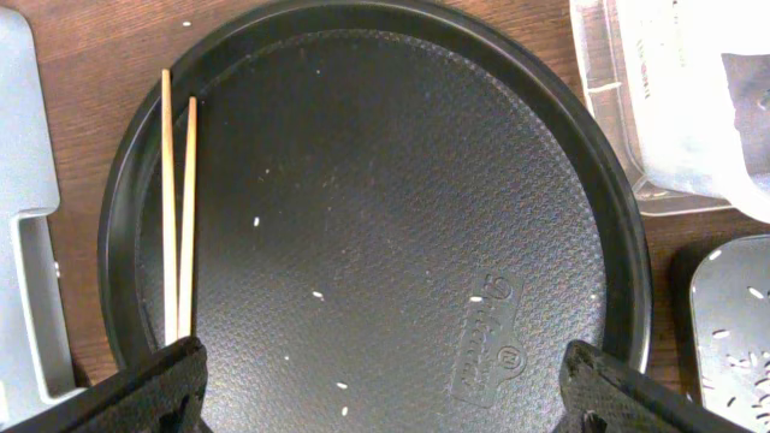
Prompt: How far do I shift left or right to line up with the round tray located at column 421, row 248 (cm)? A rough figure will do. Write numbers in words.
Response: right two centimetres

Prompt: how far ahead along the gripper direction is the round tray
I need it in cm. A rough figure will do. Write numbers in words.
Response: fourteen centimetres

